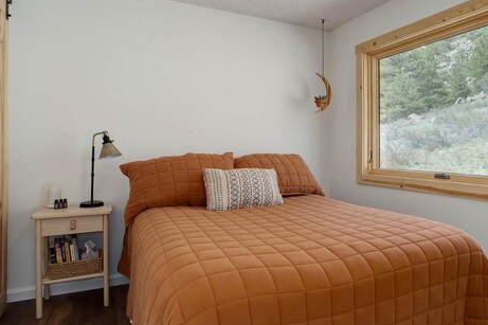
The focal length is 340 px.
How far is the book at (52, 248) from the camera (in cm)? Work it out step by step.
Edges: (51, 237), (52, 263)
Actual size: about 18.9 cm
Size in the image = sqrt((52 - 51)^2 + (263 - 237)^2) = 26 px
Depth = focal length * actual size / size in the image = 340 * 18.9 / 26 = 247.2 cm
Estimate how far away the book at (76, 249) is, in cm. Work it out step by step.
Edges: (73, 234), (77, 260)
Actual size: about 18.6 cm
Size in the image = sqrt((77 - 73)^2 + (260 - 234)^2) = 26 px
Depth = focal length * actual size / size in the image = 340 * 18.6 / 26 = 243.2 cm
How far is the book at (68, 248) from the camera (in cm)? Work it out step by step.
Edges: (66, 238), (69, 262)
Actual size: about 16.9 cm
Size in the image = sqrt((69 - 66)^2 + (262 - 238)^2) = 24 px
Depth = focal length * actual size / size in the image = 340 * 16.9 / 24 = 239.4 cm
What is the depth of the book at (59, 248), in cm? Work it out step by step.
Edges: (58, 237), (59, 263)
Actual size: about 18.1 cm
Size in the image = sqrt((59 - 58)^2 + (263 - 237)^2) = 26 px
Depth = focal length * actual size / size in the image = 340 * 18.1 / 26 = 236.7 cm
